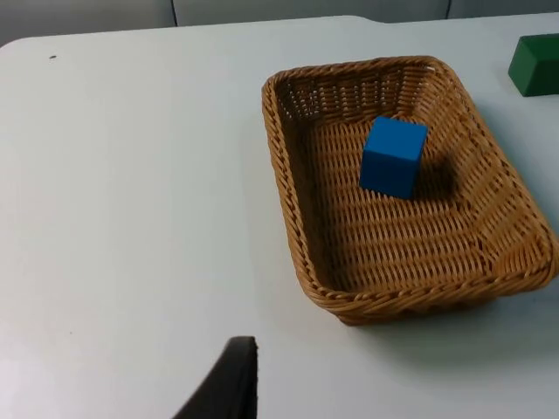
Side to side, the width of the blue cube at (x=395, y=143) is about 5 centimetres.
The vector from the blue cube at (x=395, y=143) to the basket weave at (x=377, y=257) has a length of 10 centimetres.
